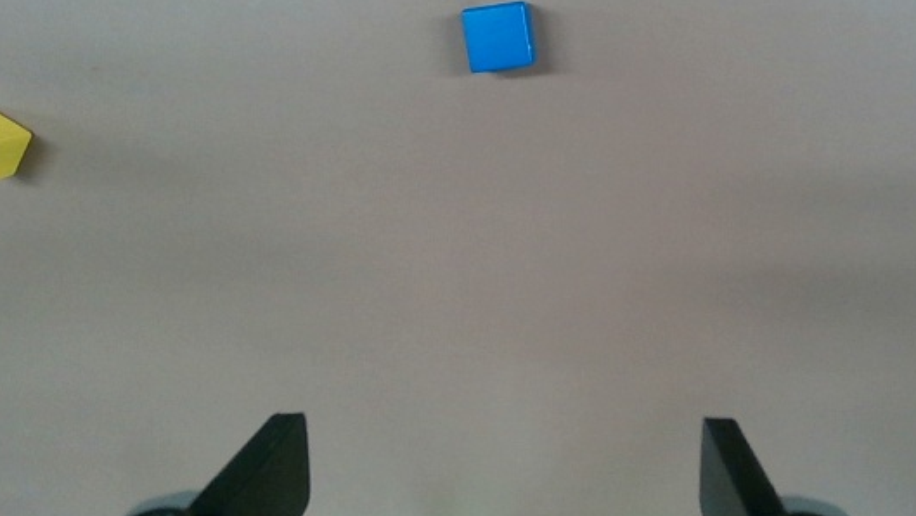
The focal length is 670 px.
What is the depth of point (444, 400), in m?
0.661
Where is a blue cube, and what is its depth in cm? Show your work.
Location: (496, 30)
Endpoints: (494, 4), (504, 70)
Span in pixels = √((504 - 494)² + (70 - 4)²) = 67 px
True span ≈ 5.2 cm
Distance from the camera = focal length · true span / span in pixels = 670 · 5.2 / 67 = 52.0 cm
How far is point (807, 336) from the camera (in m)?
0.626
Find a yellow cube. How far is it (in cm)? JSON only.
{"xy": [16, 135], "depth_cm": 59.1}
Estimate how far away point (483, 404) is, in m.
0.659
